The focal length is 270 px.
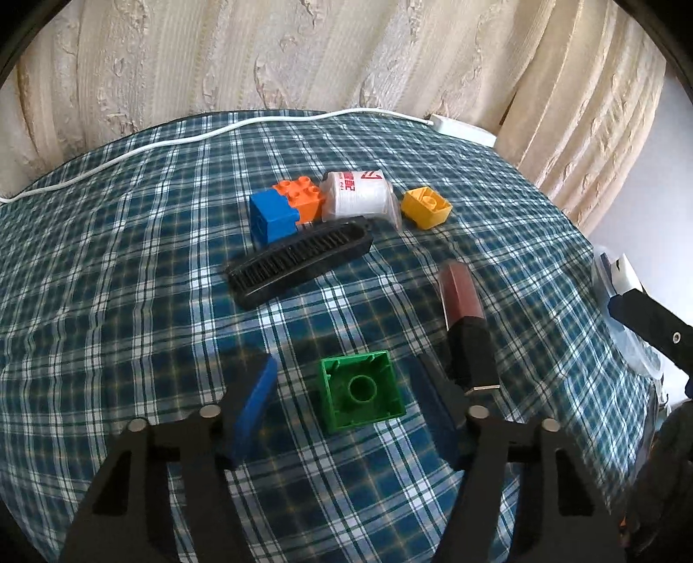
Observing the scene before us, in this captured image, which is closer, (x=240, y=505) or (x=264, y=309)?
(x=240, y=505)

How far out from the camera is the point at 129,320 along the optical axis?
4.61 inches

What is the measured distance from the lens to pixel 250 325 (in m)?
0.134

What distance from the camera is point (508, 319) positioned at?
0.172 metres

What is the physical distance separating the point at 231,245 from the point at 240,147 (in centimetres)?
16.0

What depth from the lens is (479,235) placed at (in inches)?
8.92

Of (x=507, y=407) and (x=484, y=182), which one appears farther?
(x=484, y=182)

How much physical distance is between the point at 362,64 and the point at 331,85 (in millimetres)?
61

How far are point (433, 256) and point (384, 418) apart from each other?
13.2cm

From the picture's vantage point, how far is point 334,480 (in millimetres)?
96

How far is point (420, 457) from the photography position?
10.7cm

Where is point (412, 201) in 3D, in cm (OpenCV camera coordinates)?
(5.8, -7.1, 20.4)

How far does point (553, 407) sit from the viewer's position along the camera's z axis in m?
0.130

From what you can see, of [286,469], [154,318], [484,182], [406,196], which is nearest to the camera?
[286,469]

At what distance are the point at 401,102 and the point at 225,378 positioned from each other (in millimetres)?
495

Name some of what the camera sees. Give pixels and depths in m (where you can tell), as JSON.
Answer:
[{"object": "blue block", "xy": [272, 220], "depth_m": 0.143}, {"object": "orange block", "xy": [301, 197], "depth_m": 0.177}, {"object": "black comb", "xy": [299, 262], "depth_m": 0.148}, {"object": "yellow block", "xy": [425, 207], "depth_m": 0.197}, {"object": "white cable", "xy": [182, 141]}, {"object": "black cap", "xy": [466, 318], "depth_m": 0.140}]

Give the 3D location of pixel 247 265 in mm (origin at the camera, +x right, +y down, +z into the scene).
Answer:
(-52, -13, 140)

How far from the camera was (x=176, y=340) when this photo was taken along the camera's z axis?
11.8 centimetres
